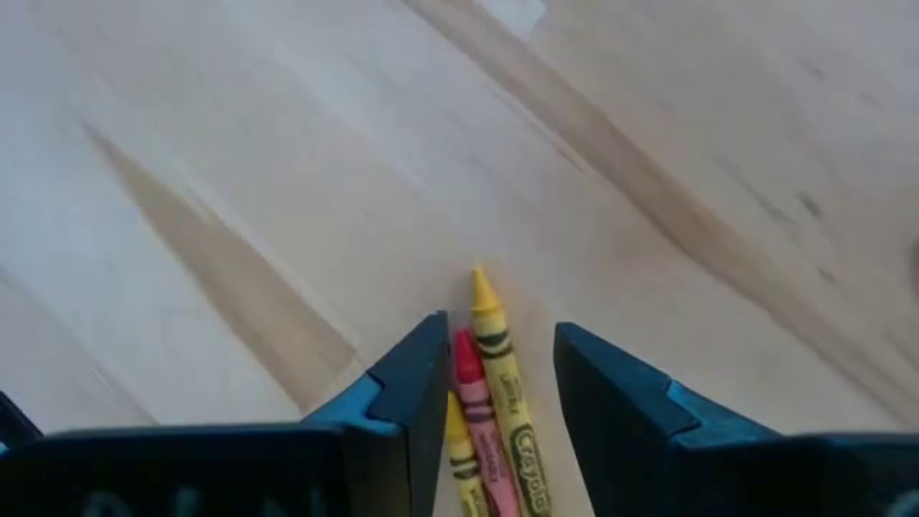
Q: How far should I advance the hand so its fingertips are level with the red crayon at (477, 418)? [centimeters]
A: 0.6 centimeters
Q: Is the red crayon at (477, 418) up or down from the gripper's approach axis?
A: down
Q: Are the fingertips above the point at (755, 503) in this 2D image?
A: yep
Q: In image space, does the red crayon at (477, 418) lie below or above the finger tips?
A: below
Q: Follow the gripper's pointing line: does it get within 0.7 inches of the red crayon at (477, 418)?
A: nope
